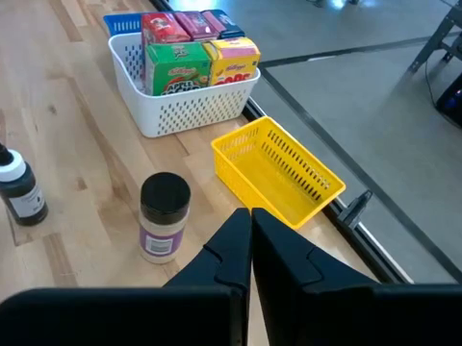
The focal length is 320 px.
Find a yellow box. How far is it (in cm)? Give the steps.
Pixel: (234, 53)
Opposite edges: (230, 38), (237, 81)
Size in pixels = sqrt((237 - 230)**2 + (81 - 38)**2) = 44 px
Actual size ~ 5.6 cm
Distance = focal length * actual size / size in pixels = 320 * 5.6 / 44 = 40.7 cm
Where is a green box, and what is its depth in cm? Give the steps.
Pixel: (178, 61)
Opposite edges: (176, 44), (179, 92)
Size in pixels = sqrt((179 - 176)**2 + (92 - 44)**2) = 48 px
Actual size ~ 5.8 cm
Distance = focal length * actual size / size in pixels = 320 * 5.8 / 48 = 38.7 cm
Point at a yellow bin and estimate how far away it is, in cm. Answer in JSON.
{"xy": [281, 182], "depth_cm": 45.5}
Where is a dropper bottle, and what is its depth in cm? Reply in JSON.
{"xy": [12, 176], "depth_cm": 28.0}
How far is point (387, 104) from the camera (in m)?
2.24
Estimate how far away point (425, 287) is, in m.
0.04
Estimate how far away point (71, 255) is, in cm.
33.4
